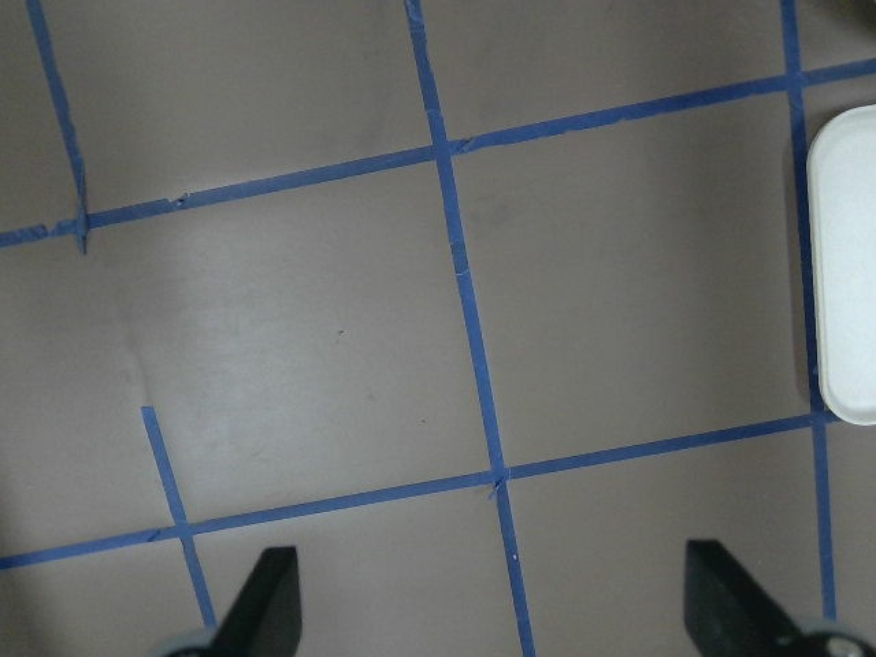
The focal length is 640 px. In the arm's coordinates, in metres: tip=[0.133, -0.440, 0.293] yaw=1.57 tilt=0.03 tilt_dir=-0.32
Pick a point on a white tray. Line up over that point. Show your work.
White tray: at (843, 147)
Where the gripper would land: (462, 349)
Offset right in the picture ≈ 0.261 m
Offset up in the picture ≈ 0.134 m
Picture right, in the arm's axes = (cos(yaw), sin(yaw)) = (cos(1.57), sin(1.57)) = (0.001, 1.000)
Picture up, in the arm's axes = (-sin(yaw), cos(yaw)) = (-1.000, 0.001)
Move = offset right · picture right + offset up · picture up = 0.261 · (0.001, 1.000) + 0.134 · (-1.000, 0.001) = (-0.134, 0.261) m
Target = tip + move = (0.133, -0.440) + (-0.134, 0.261) = (-0.001, -0.179) m
Length of the move = √((-0.134)² + 0.261²) = 0.293 m
Lined up before moving (within 0.02 m)? 0.293 ≥ 0.02, so no
